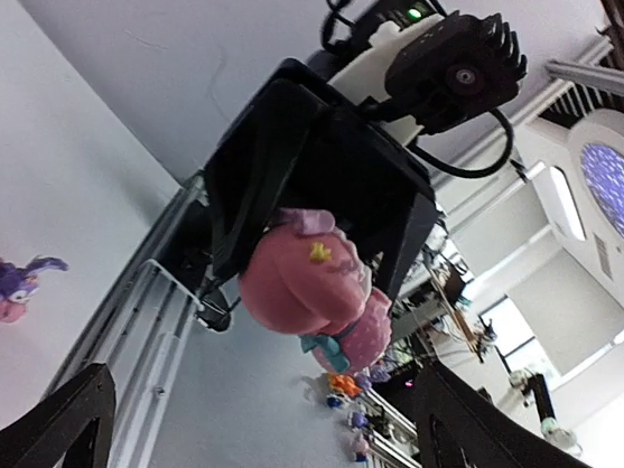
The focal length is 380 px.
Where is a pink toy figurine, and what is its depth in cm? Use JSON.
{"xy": [305, 283], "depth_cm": 10.2}
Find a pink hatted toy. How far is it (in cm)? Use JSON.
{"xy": [1, 288], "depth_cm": 25.1}
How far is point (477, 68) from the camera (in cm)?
11.6
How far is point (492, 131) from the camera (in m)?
0.658
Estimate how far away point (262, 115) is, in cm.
15.2
